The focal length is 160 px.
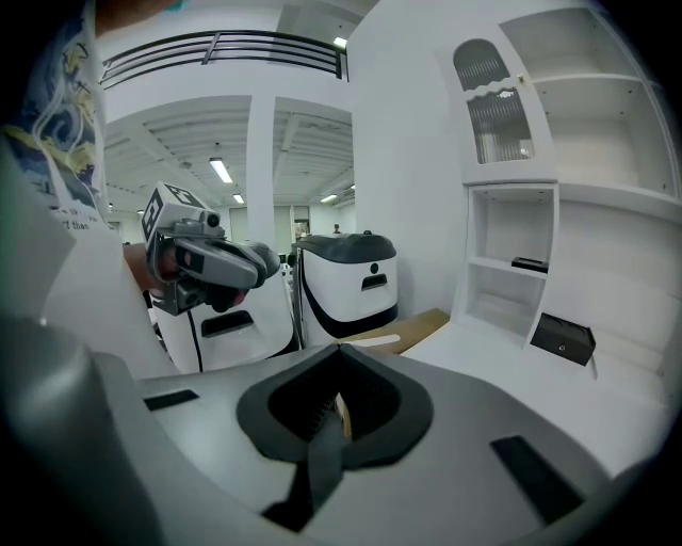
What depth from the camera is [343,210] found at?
3829 mm

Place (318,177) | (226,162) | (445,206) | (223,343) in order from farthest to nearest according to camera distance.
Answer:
(318,177), (226,162), (445,206), (223,343)

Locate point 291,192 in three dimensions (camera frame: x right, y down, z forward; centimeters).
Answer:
(-123.9, -187.7, 356.8)

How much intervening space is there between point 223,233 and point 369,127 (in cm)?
150.2

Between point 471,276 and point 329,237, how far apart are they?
642mm

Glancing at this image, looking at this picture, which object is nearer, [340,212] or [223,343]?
[223,343]

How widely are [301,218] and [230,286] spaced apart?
3942 mm

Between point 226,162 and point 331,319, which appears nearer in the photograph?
point 331,319

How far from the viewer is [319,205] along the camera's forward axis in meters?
3.816

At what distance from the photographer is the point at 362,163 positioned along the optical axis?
1.263m

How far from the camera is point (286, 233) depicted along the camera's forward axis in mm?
3649

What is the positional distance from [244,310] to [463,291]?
0.749 metres

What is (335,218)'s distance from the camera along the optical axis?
12.733ft

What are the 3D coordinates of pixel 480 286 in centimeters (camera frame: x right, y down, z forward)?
(60.9, 7.1, 58.9)

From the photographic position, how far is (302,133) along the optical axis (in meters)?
1.839

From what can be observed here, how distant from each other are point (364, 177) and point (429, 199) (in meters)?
0.695

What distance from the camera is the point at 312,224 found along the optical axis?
3829 mm

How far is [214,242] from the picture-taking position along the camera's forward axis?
16.7 centimetres

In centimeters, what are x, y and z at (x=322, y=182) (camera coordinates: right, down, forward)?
(-50.7, -215.6, 367.3)

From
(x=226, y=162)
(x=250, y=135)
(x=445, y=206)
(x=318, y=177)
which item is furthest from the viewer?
(x=318, y=177)

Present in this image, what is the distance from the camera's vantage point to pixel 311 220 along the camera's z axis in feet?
12.535

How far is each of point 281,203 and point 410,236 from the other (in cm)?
350.1

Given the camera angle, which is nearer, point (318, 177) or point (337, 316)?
point (337, 316)
